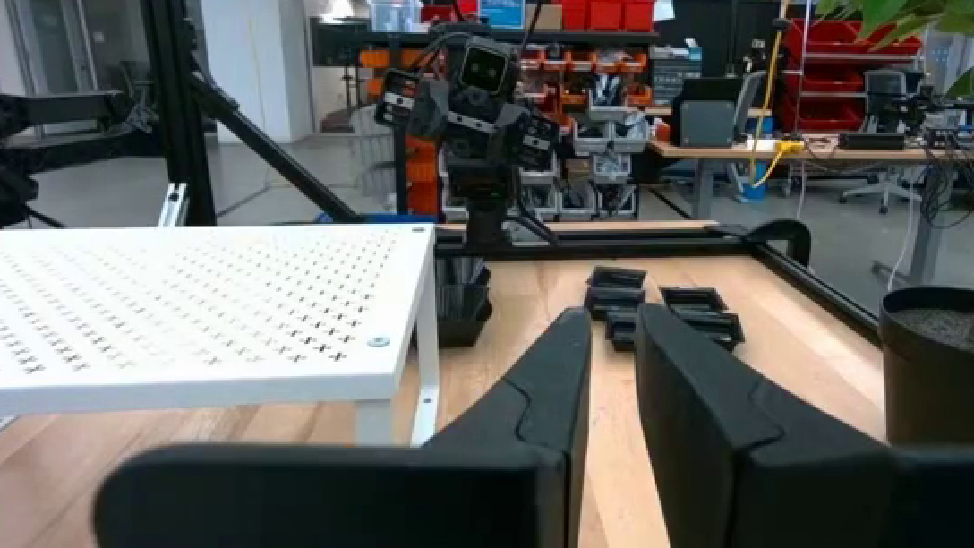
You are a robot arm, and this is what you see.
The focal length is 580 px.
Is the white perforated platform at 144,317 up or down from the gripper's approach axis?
Down.
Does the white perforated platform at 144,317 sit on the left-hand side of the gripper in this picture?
Yep
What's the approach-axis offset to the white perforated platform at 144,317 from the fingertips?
Approximately 14.0cm.
